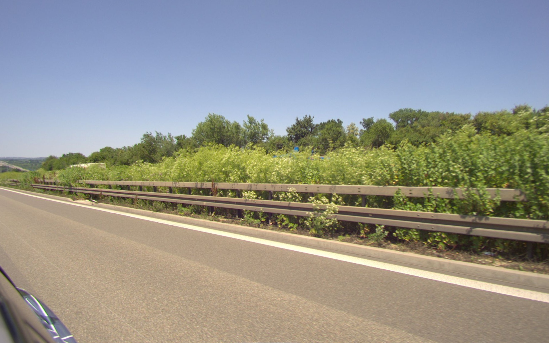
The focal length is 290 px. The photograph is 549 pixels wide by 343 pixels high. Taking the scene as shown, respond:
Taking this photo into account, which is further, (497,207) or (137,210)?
(137,210)

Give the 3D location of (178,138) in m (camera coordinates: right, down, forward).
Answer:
(-20.02, -6.72, 62.31)

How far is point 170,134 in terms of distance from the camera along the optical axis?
65.4 m

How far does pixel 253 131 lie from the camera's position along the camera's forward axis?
4480 cm

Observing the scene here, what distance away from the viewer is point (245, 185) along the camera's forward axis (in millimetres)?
8130

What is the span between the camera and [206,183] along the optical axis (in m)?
9.40

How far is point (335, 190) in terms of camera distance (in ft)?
20.6

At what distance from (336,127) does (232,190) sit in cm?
2914

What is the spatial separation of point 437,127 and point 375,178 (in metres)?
28.1

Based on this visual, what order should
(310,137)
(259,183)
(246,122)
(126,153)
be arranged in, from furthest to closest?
1. (126,153)
2. (246,122)
3. (310,137)
4. (259,183)

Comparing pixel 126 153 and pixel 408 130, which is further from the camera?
pixel 126 153

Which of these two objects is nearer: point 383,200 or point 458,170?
point 458,170

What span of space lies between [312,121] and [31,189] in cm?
3290

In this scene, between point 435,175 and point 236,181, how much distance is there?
5.40 m

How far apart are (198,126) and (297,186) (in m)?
51.9

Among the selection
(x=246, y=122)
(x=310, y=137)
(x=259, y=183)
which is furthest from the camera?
(x=246, y=122)

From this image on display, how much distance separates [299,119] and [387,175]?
34164mm

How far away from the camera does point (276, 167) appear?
25.0 ft

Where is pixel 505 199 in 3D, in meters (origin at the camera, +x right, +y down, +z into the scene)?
(3.53, 0.42, 4.29)

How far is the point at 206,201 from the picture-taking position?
8973 mm

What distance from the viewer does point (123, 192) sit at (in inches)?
521

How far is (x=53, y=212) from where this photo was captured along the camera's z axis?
38.9 feet

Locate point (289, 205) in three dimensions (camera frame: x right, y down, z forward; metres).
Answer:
(0.46, 0.83, 6.88)
